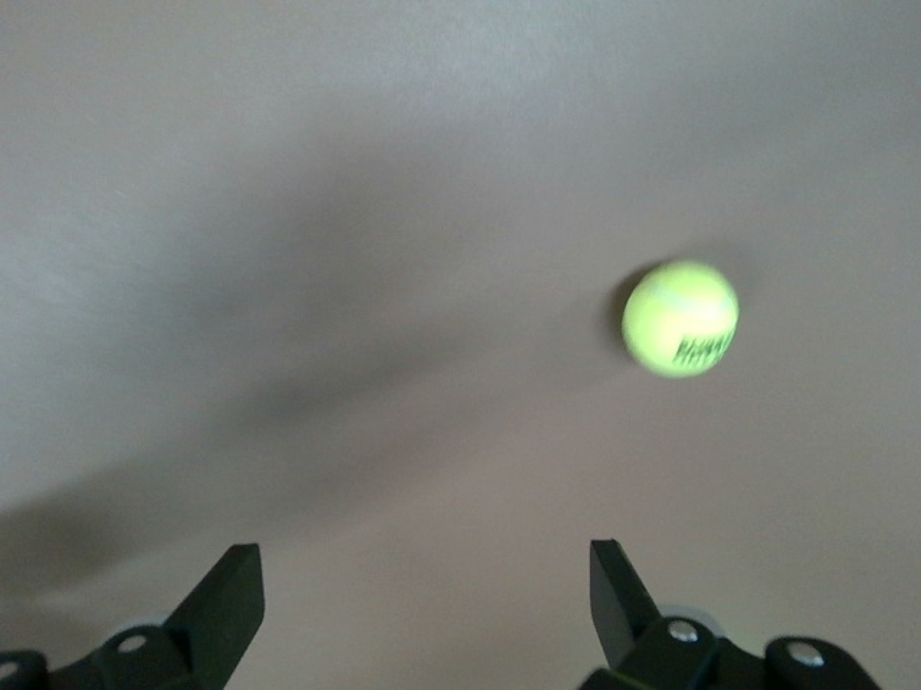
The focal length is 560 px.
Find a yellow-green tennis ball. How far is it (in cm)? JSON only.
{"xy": [682, 308], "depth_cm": 32.5}
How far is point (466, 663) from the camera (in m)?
0.517
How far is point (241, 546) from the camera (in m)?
0.143
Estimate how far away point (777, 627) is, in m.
0.526
